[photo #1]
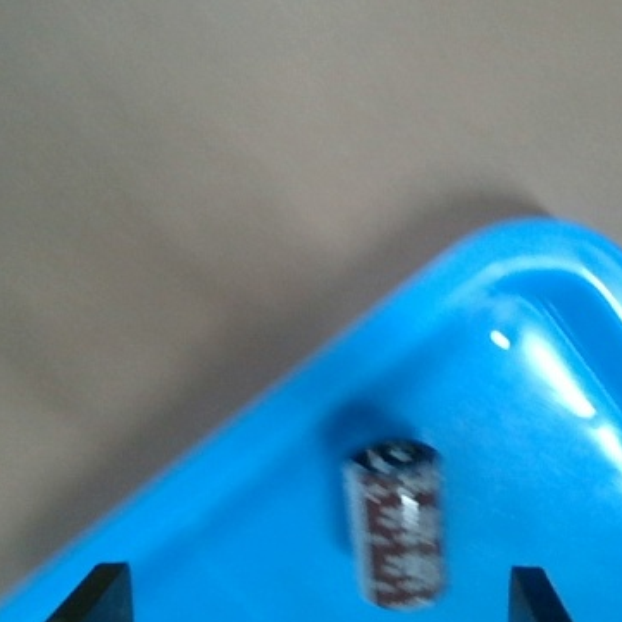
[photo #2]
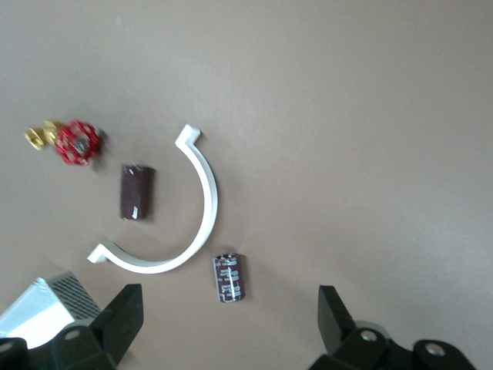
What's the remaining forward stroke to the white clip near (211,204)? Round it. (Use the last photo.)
Close to 6 inches.
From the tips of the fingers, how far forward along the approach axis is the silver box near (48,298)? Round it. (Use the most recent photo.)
Around 7 inches to go.
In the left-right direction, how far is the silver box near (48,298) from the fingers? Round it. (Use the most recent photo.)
Should be 9 inches to the left.
